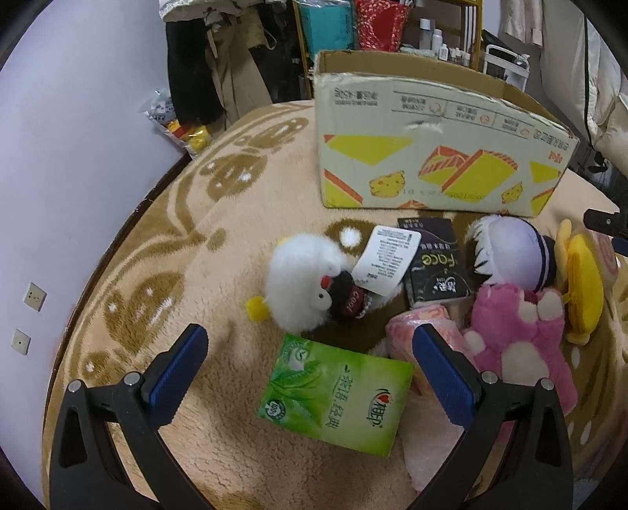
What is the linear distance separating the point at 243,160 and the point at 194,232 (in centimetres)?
12.2

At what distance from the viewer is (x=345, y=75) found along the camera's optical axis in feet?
0.360

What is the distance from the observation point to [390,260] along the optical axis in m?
0.156

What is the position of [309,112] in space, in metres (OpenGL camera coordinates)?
(-0.001, 0.239, -0.355)

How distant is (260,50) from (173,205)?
890 mm

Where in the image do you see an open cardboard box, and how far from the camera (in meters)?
(440, 130), 0.130 meters

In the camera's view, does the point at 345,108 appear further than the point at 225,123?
No

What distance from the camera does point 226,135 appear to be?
1.228 feet

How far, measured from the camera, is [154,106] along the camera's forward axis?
26.85 inches

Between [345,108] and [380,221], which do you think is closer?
[345,108]

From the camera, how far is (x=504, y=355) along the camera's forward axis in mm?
105

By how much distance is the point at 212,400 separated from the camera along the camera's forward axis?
0.133m

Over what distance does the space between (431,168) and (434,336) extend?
0.128 m

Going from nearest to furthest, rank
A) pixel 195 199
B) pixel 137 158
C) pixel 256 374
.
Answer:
pixel 256 374 < pixel 195 199 < pixel 137 158

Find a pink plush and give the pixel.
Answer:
(518, 345)

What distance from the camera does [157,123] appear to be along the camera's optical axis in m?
0.729

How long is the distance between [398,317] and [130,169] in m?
1.106

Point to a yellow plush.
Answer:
[583,286]

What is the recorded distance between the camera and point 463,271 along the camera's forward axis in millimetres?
146

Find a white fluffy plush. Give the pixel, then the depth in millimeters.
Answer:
(302, 283), 133 millimeters

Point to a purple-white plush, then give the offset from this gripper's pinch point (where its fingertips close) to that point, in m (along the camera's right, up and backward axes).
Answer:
(510,255), offset (0.143, 0.035, 0.001)

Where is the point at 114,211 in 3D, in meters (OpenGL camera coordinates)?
(-0.824, 0.187, -0.758)

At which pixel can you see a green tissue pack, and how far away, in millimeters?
(338, 396), 104 millimeters
